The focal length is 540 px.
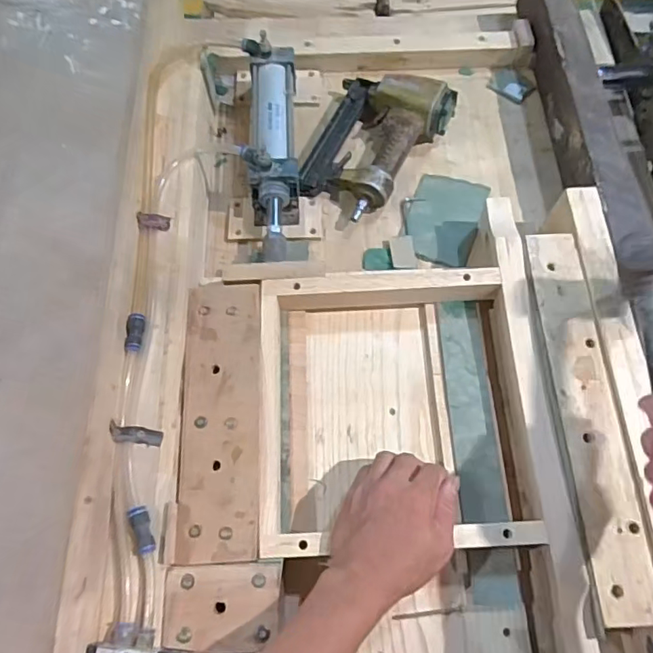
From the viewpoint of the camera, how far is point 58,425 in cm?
45.7

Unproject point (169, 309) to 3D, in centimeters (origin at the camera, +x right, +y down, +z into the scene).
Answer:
(-16.9, -1.8, 57.3)

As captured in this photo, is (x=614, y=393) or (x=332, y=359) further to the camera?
(x=332, y=359)

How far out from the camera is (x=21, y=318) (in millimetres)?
490

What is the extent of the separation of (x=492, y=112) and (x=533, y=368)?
0.42 metres

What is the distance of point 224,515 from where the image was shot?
50.9 cm

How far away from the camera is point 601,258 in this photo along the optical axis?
1.960 feet

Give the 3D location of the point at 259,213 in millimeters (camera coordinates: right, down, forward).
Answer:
(-87, -146, 695)

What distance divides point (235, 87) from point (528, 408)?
60.3cm

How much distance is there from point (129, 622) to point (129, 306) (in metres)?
0.29

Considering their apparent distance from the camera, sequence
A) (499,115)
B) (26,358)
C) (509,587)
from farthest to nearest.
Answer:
(499,115), (509,587), (26,358)

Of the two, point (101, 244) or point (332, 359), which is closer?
point (101, 244)

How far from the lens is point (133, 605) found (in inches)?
18.18

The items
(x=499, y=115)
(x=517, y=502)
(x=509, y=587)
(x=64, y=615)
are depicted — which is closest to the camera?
(x=64, y=615)

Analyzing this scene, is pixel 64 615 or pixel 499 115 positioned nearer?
pixel 64 615

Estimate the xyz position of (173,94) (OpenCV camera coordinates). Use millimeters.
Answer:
(-197, -299, 690)

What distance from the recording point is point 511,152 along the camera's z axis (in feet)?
2.51

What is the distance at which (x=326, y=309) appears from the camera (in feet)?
2.03

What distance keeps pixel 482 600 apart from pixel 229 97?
72.3 cm

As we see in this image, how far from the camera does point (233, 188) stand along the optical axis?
2.382 ft

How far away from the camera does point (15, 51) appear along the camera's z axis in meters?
0.61

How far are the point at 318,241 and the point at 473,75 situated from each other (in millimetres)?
377

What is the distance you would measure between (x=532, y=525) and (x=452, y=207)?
40.7 centimetres
